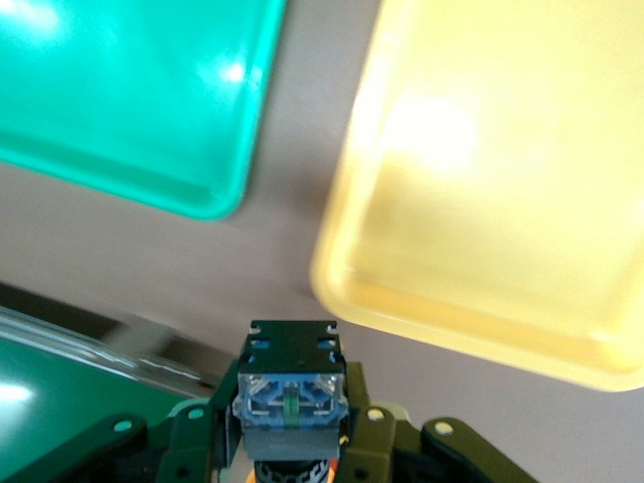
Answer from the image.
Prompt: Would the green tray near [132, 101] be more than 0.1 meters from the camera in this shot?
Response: yes

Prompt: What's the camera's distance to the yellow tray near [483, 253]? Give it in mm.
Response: Around 293 millimeters.

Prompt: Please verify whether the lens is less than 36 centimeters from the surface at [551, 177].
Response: yes

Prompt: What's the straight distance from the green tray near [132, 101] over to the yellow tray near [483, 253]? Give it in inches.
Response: Approximately 11.2 inches.

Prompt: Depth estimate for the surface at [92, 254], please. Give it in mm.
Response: Somewhere near 318 millimeters.

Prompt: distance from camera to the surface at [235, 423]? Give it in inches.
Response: It's about 5.2 inches away.

